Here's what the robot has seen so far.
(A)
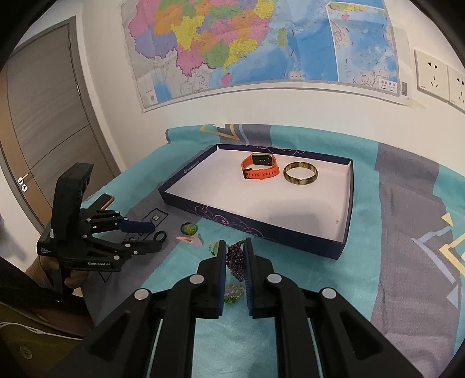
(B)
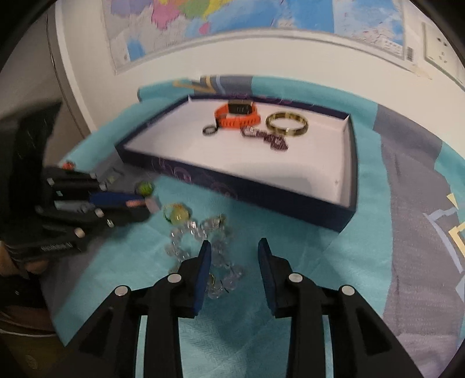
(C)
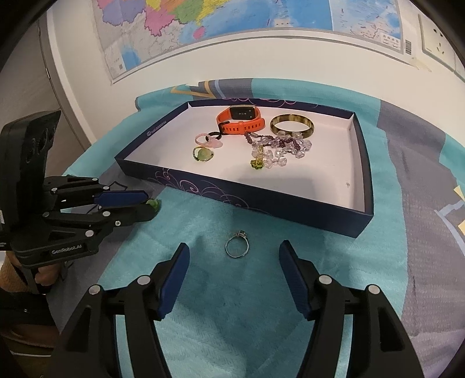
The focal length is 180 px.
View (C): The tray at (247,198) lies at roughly 14 centimetres from the camera.
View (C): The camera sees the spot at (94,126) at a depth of 87 centimetres.
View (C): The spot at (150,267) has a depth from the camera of 13 centimetres.
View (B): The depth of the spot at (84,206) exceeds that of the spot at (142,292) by 11 centimetres.
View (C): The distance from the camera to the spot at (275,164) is 18 centimetres.
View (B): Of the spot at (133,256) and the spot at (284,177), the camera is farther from the spot at (284,177).
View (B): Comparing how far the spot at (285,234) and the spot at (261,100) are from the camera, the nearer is the spot at (285,234).
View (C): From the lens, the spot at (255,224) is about 14 centimetres away.
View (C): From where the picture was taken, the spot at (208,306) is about 11 centimetres away.
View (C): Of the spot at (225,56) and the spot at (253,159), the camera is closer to the spot at (253,159).
